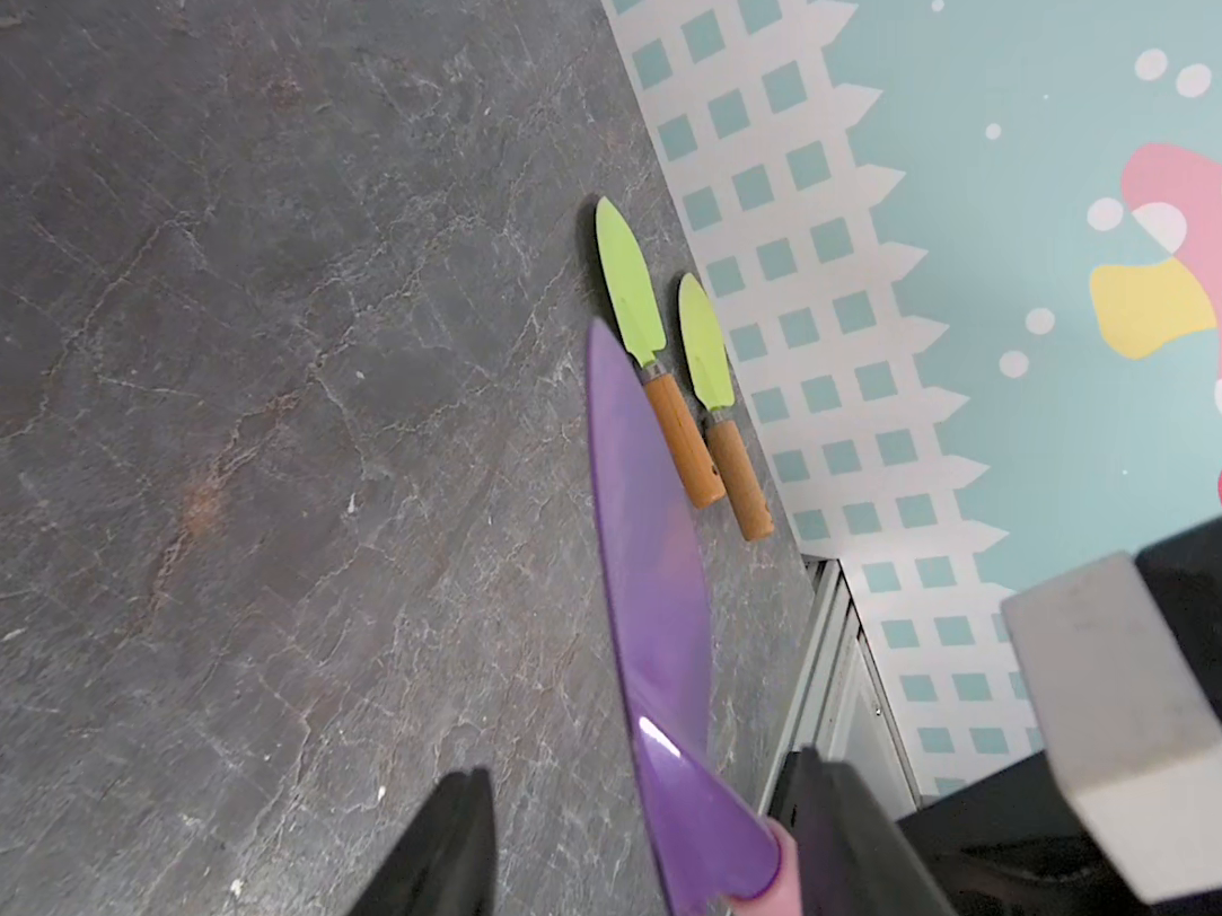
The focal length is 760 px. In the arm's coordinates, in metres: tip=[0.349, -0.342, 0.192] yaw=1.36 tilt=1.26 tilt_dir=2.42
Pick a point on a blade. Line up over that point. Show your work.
Blade: at (629, 283)
Spot straight below the gripper: (14, 834)
Error right in the image ≈ 0.238 m
Error up in the image ≈ 0.295 m
Image right, in the arm's axes = (cos(yaw), sin(yaw)) = (cos(1.36), sin(1.36)) = (0.209, 0.978)
Image up, in the arm's axes = (-sin(yaw), cos(yaw)) = (-0.978, 0.209)
Move = error right × image right + error up × image up = 0.238 × (0.209, 0.978) + 0.295 × (-0.978, 0.209) = (-0.239, 0.294) m
New position = tip + move = (0.349, -0.342) + (-0.239, 0.294) = (0.110, -0.048) m
Distance to move = √((-0.239)² + 0.294²) = 0.379 m
Lined up before the move (within 0.02 m)? 0.379 ≥ 0.02, so no
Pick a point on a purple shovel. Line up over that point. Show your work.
Purple shovel: at (727, 852)
Spot straight below the gripper: (14, 834)
Error right in the image ≈ 0.059 m
Error up in the image ≈ -0.004 m
Image right, in the arm's axes = (cos(yaw), sin(yaw)) = (cos(1.36), sin(1.36)) = (0.209, 0.978)
Image up, in the arm's axes = (-sin(yaw), cos(yaw)) = (-0.978, 0.209)
Move = error right × image right + error up × image up = 0.059 × (0.209, 0.978) + (-0.004) × (-0.978, 0.209) = (0.016, 0.057) m
New position = tip + move = (0.349, -0.342) + (0.016, 0.057) = (0.365, -0.285) m
Distance to move = √(0.016² + 0.057²) = 0.059 m
Lined up before the move (within 0.02 m)? 0.059 ≥ 0.02, so no
